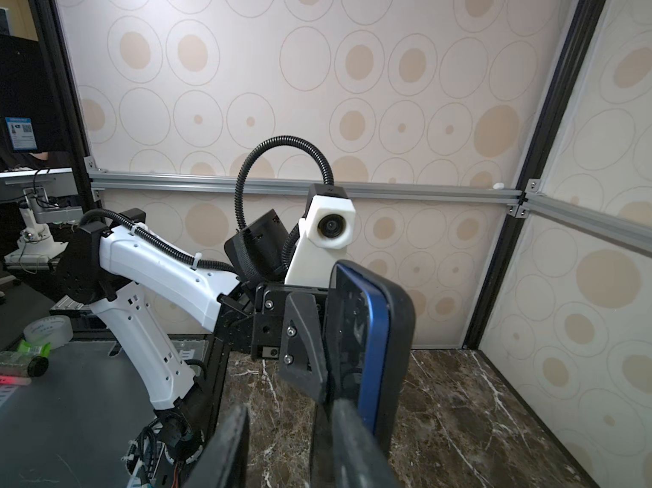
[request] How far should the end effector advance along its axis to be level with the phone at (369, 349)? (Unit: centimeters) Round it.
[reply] 2 cm
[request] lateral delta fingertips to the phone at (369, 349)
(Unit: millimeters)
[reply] right by 31 mm
